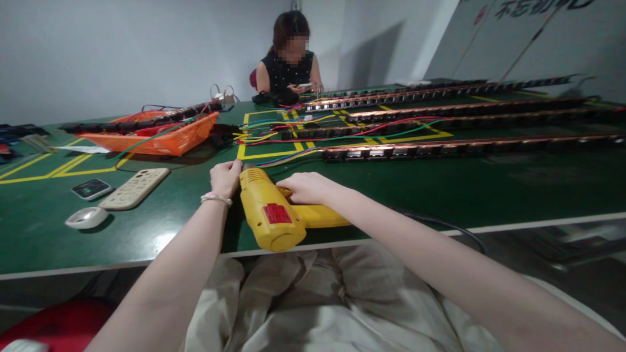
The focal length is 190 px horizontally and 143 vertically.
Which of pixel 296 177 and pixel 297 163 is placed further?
pixel 297 163

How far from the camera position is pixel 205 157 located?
1.677ft

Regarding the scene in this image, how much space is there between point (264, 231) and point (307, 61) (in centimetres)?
141.1

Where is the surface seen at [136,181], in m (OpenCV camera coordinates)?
(-0.427, 0.017, 0.385)

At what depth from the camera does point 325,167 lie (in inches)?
18.14

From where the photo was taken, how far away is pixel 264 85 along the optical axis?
1.19 m

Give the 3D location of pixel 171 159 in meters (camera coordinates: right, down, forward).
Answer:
(-0.429, -0.069, 0.500)

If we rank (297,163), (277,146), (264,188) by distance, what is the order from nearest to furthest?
(264,188) < (297,163) < (277,146)

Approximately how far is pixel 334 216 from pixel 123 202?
0.43 metres

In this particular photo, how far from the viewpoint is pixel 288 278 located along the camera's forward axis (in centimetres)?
36.2

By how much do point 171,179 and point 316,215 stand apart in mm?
386

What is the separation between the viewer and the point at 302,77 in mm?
1192

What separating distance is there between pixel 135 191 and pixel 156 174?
7.9 cm

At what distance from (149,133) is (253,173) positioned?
1.525ft

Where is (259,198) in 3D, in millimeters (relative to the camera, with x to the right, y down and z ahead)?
(-80, 46, 272)

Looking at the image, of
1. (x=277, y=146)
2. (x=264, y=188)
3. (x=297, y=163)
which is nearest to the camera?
(x=264, y=188)

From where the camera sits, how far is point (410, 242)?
0.720ft

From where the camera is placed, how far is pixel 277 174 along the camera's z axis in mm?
434

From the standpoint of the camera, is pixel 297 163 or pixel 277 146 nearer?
pixel 297 163

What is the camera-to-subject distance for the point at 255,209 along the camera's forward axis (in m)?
0.25

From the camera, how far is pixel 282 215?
0.764ft

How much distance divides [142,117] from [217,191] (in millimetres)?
724
